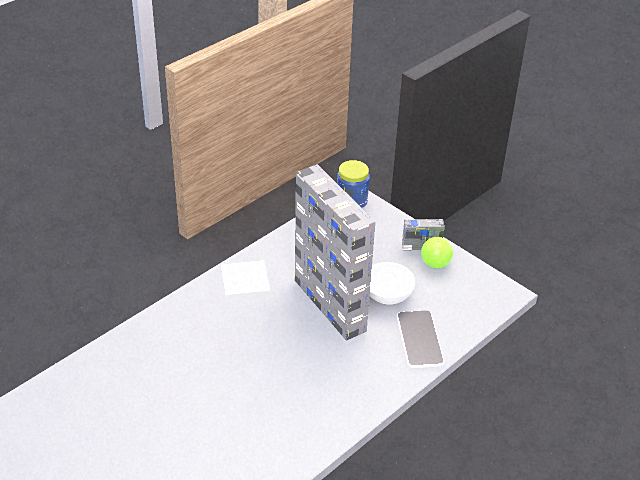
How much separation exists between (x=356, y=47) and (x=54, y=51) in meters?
1.387

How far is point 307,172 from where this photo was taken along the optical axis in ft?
6.780

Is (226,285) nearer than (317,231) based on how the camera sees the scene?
No

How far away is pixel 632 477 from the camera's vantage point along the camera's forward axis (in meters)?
2.943

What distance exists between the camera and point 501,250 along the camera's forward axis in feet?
12.070

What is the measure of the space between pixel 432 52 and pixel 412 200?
140.1 centimetres

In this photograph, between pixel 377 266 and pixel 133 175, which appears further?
pixel 133 175

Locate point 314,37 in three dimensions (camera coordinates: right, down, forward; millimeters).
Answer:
(-20, -725, 3635)

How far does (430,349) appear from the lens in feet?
6.928

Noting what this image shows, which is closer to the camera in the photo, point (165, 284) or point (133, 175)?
point (165, 284)

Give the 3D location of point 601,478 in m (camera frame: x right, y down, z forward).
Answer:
(0.815, 0.690, 2.938)

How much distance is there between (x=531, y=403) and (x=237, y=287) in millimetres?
1291

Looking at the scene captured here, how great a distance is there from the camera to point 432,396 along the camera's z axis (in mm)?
3154

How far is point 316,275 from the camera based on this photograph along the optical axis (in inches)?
84.82

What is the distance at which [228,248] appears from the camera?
143.69 inches

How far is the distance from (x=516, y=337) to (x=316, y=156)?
1.136 metres

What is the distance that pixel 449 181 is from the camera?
12.037 ft
